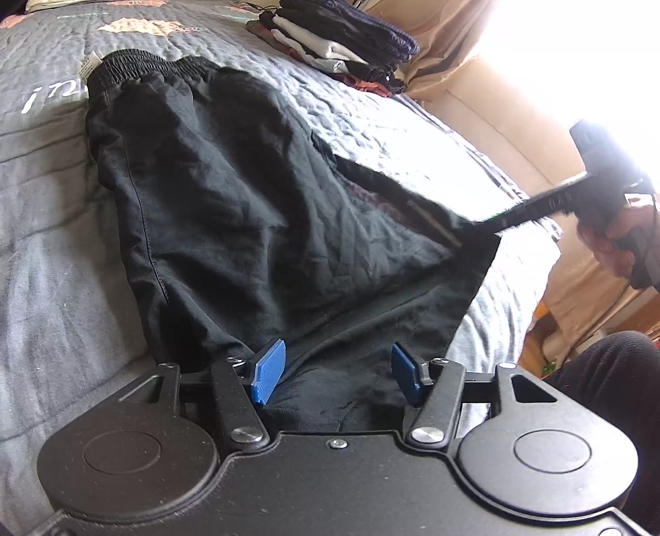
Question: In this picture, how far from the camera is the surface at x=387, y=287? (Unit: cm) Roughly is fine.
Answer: From where the picture was taken, the surface at x=387, y=287 is about 20 cm away.

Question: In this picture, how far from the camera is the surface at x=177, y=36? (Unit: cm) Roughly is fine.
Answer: From where the picture was taken, the surface at x=177, y=36 is about 42 cm away.

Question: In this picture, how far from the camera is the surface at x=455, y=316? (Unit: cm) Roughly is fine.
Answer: From where the picture was taken, the surface at x=455, y=316 is about 20 cm away.

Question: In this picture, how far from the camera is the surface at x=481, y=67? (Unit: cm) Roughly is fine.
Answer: From where the picture was taken, the surface at x=481, y=67 is about 114 cm away.

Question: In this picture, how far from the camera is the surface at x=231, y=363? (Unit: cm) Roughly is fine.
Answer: From where the picture was taken, the surface at x=231, y=363 is about 10 cm away.

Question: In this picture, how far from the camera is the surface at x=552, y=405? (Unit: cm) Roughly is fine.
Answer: From where the picture was taken, the surface at x=552, y=405 is about 6 cm away.

